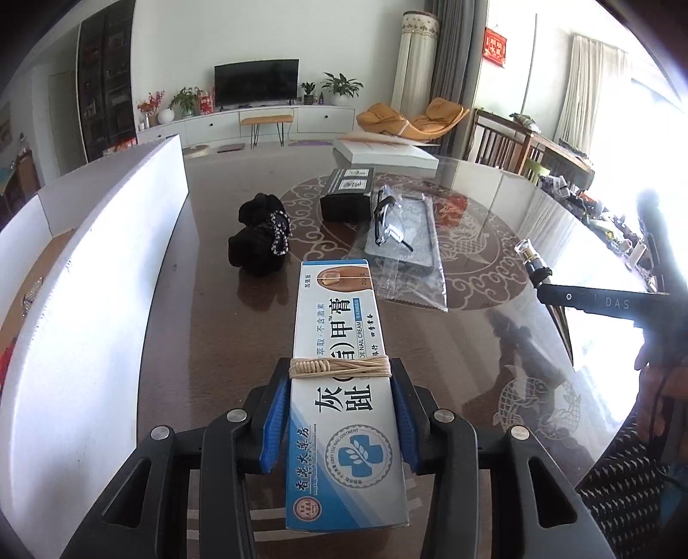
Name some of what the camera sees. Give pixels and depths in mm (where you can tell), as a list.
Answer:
- white board (99, 275)
- table (215, 327): 189 mm
- nail cream box (342, 387): 102 mm

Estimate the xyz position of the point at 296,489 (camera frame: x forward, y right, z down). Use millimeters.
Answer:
(72, -14, 64)

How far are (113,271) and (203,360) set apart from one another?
0.092 meters

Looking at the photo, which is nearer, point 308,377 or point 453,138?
point 308,377

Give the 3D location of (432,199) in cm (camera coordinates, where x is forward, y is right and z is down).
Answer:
(39.2, 15.6, -16.2)

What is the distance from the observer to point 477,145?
199.6 centimetres

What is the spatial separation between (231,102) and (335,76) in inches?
45.31

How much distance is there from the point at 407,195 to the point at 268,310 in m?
0.269

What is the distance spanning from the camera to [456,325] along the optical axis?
211 mm

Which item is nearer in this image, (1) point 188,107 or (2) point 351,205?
(2) point 351,205

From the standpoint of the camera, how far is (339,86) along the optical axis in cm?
216.6

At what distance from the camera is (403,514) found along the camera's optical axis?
0.064 metres

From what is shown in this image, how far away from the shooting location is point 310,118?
2.314 meters

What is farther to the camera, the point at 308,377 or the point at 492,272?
the point at 492,272

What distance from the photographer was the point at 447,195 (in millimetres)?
416

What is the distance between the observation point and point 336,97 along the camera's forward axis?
2.266 m

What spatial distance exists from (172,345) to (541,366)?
0.314 m

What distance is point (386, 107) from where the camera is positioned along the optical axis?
1957mm
